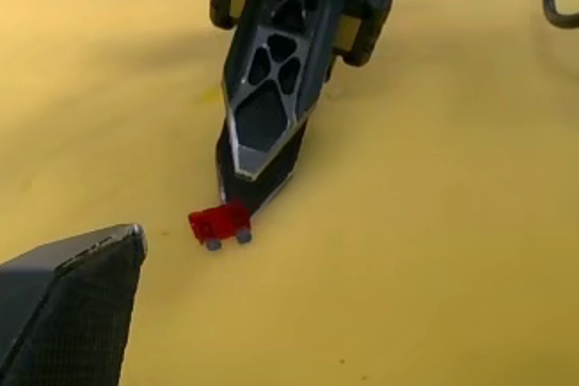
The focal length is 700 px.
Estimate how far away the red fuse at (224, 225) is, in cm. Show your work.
Physical span ≈ 1.8 cm
Endpoints: (193, 232), (250, 220)
Apparent span = √((250 - 193)² + (232 - 220)²) = 58 px
Distance from the camera = focal length × physical span / apparent span = 700 × 1.8 / 58 = 21.7 cm
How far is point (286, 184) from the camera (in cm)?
24.5
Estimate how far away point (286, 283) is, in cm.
20.4
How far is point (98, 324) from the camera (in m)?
0.08
